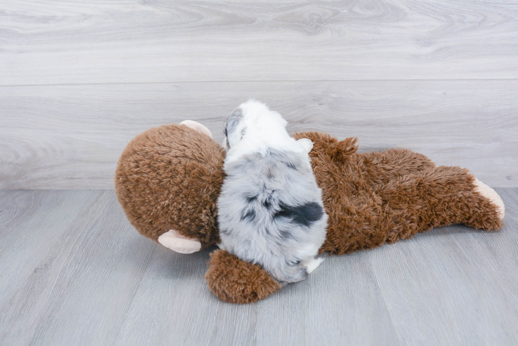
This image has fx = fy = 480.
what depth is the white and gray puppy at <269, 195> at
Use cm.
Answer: 54.4
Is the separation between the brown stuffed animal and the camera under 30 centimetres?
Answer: no
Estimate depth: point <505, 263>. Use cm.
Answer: 61.0
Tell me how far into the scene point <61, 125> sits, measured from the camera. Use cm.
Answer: 79.3
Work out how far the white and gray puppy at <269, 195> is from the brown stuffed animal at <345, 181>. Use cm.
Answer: 15.3
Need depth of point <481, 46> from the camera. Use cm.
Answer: 70.9
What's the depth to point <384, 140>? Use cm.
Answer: 76.8
